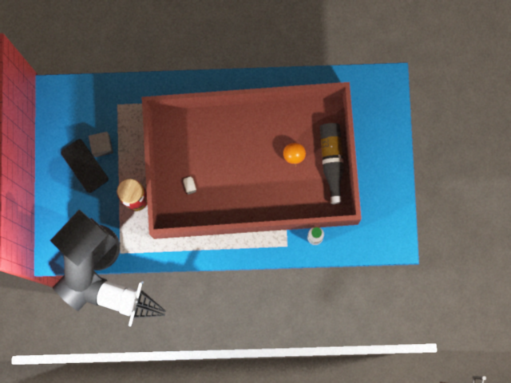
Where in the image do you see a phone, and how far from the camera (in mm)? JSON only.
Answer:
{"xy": [84, 166], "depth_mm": 3073}

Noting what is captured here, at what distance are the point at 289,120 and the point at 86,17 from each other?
53.50 inches

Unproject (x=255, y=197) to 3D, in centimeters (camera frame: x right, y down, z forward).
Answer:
(-0.1, 1.8, 305.1)

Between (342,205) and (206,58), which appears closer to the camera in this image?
(342,205)

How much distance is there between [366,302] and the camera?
3.893 meters

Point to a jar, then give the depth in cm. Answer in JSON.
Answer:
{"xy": [132, 195], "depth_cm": 291.0}

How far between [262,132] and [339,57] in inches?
42.25

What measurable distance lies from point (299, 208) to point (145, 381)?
1.181 meters

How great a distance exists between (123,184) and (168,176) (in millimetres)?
192

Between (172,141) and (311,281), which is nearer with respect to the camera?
(172,141)

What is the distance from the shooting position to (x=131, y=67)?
159.92 inches

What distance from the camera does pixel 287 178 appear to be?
305.9 cm

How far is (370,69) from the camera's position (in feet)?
10.204

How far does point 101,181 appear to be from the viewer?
3.065 m

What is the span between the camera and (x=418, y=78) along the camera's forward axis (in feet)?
13.217

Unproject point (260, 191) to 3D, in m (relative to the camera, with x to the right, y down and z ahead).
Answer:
(0.015, -0.001, 3.054)

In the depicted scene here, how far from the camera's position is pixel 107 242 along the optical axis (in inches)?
114.04

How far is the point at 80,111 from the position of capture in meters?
3.109
